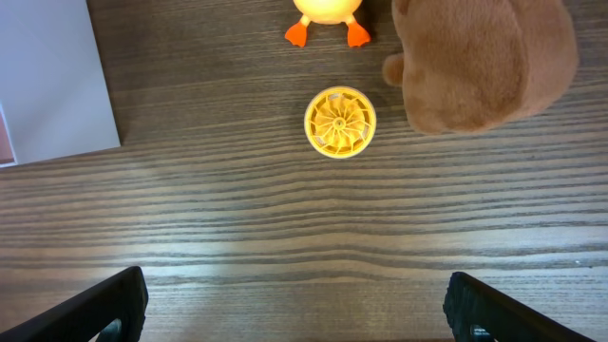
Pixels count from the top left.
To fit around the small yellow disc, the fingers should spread 50 millimeters.
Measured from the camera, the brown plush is 156 millimeters away.
